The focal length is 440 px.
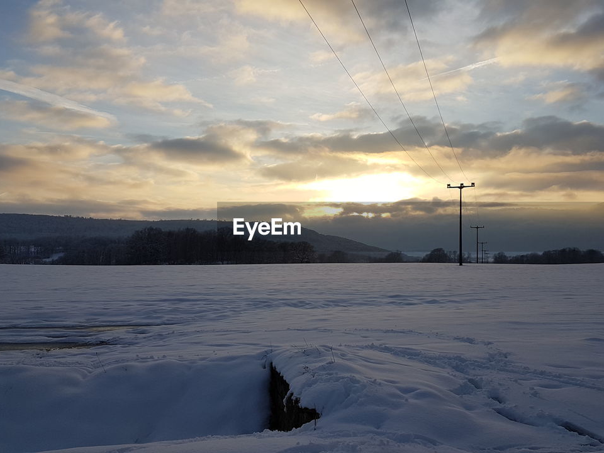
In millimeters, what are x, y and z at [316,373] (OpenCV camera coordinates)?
(168, 1652, 4888)

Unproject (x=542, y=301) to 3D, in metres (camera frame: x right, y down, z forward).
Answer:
(7.05, 2.20, 12.25)

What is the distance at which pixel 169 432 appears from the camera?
5206mm

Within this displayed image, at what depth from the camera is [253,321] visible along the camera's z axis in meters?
10.4

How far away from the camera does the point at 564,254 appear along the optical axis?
226 ft

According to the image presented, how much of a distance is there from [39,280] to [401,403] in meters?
22.7

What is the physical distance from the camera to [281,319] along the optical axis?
10.4 m

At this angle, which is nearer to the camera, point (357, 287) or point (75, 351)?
point (75, 351)

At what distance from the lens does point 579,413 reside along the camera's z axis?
381cm

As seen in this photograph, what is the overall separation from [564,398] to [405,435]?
1944mm

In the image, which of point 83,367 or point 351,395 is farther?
point 83,367

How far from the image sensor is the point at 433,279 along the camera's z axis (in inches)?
873

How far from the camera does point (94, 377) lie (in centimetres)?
596

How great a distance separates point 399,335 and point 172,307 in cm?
722

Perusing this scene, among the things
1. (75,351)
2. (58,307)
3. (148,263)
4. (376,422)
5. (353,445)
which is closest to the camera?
(353,445)

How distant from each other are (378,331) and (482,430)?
15.6ft

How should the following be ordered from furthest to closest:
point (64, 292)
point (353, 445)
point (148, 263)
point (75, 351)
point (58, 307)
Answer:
point (148, 263) > point (64, 292) > point (58, 307) > point (75, 351) > point (353, 445)

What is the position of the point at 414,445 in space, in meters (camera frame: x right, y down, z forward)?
(0.85, 1.66, 3.23)

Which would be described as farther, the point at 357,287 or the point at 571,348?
the point at 357,287

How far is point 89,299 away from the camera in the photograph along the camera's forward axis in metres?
14.5

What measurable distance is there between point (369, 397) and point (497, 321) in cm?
599

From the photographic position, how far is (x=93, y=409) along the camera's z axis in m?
5.46

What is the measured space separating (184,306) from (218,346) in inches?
236
